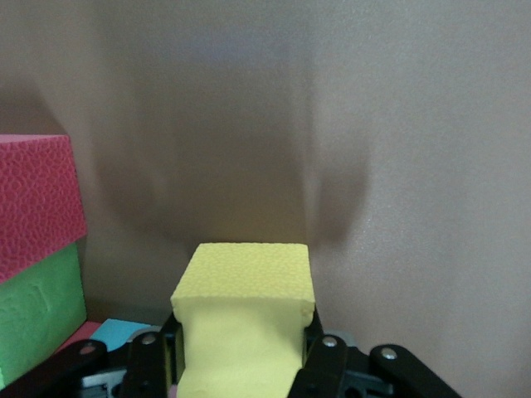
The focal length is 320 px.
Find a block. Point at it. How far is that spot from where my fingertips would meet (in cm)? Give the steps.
Where the fingertips would meet: pixel (247, 324), depth ≈ 16.4 cm
Block: pixel (41, 211), depth ≈ 15.9 cm
Forward = object depth − fingertip depth = 15.9 − 16.4 = -0.5 cm
Right of the fingertips ≈ -10.2 cm
Down from the fingertips ≈ -5.8 cm
Total distance = √(forward² + right² + down²) = √((-0.5)² + (-10.2)² + (-5.8)²) = 11.7 cm
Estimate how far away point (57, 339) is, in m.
0.187
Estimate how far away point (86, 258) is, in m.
0.198
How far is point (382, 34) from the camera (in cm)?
14.3
